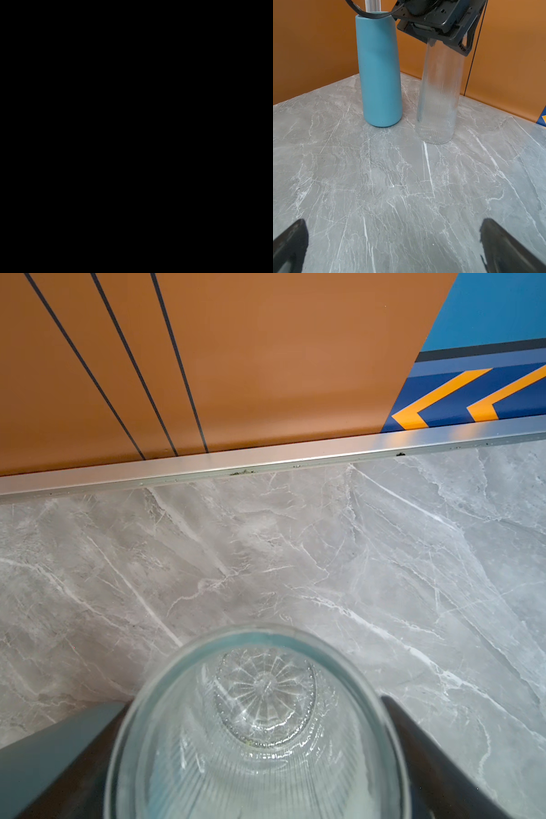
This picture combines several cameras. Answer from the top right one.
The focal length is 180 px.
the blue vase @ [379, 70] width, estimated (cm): 8.3
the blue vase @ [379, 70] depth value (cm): 34.3
